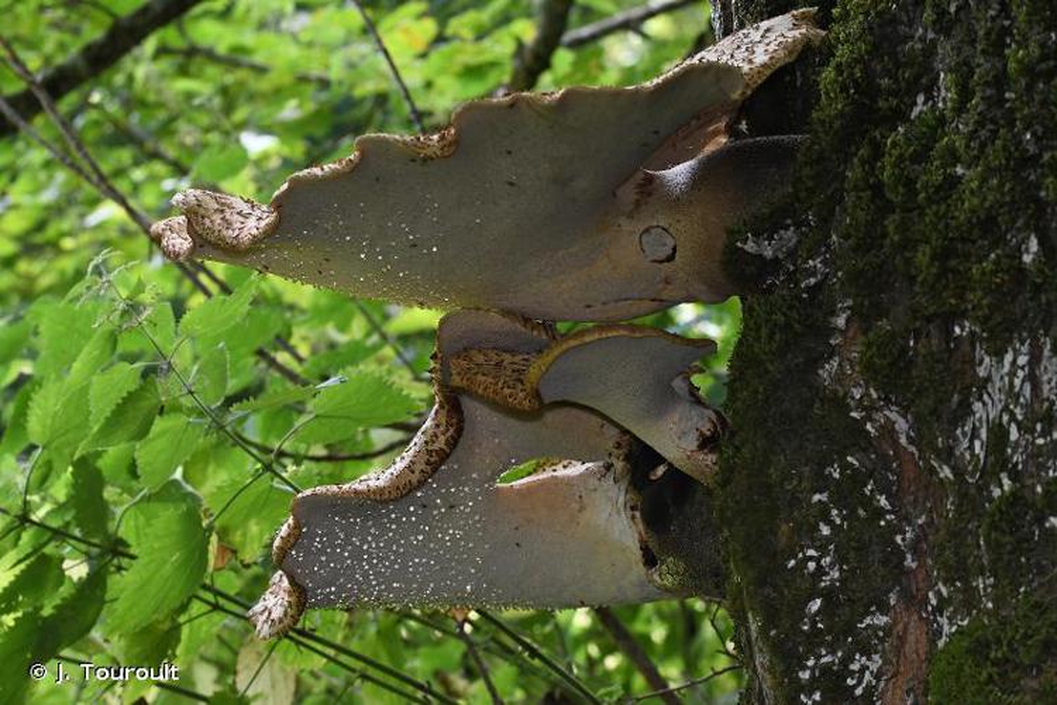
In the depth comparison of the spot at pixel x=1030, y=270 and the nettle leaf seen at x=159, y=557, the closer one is the spot at pixel x=1030, y=270.
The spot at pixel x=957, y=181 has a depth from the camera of 60 cm.
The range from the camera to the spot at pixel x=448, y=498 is 73 cm.
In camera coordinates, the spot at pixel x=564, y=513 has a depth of 73 cm.
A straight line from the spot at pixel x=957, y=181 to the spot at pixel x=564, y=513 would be 22 cm long.
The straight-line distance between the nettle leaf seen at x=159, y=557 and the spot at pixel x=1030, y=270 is 44 cm.
